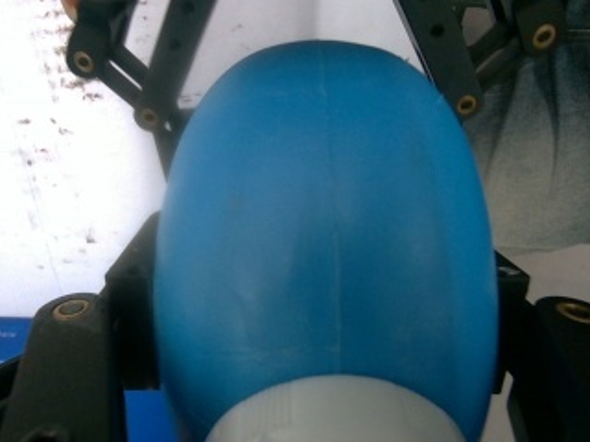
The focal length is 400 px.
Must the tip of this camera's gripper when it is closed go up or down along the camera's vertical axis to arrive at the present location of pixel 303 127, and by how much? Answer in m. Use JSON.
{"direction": "up", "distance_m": 0.024}

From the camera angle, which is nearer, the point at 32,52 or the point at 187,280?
the point at 187,280

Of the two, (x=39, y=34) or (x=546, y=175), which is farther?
(x=546, y=175)

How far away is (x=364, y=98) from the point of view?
73mm

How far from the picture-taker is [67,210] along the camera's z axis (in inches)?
12.13

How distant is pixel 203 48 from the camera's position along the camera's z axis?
26.3 cm

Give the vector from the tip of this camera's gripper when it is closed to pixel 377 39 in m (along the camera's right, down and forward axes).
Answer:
(0.053, -0.125, 0.149)

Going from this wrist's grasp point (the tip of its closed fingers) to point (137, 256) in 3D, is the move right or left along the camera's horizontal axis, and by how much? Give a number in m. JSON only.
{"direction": "left", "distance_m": 0.033}

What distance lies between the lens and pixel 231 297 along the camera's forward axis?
6.5cm

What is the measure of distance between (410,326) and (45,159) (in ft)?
1.04

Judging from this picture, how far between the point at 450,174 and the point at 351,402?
4.2cm

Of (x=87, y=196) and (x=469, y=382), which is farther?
(x=87, y=196)

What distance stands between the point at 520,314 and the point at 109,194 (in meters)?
0.29

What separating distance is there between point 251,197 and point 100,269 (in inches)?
12.18

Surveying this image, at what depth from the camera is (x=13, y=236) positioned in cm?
31.8

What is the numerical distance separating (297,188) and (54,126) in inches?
11.32

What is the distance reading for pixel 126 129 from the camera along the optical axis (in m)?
0.28

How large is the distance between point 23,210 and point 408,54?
0.32 meters

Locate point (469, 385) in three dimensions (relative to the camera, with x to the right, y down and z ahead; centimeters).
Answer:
(2.9, 2.7, 6.9)

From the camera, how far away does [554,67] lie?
42.0cm

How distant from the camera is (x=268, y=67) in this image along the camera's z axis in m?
0.08

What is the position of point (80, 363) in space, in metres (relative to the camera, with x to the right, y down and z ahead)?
(-0.033, 0.022, 0.059)

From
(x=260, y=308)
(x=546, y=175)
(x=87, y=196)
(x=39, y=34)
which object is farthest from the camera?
(x=546, y=175)

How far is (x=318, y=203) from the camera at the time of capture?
0.07 metres

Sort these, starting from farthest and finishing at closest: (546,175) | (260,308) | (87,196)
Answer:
(546,175) > (87,196) > (260,308)

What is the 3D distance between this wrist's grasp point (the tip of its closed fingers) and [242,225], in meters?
0.05

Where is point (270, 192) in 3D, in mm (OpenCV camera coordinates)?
(-4, -5, 68)
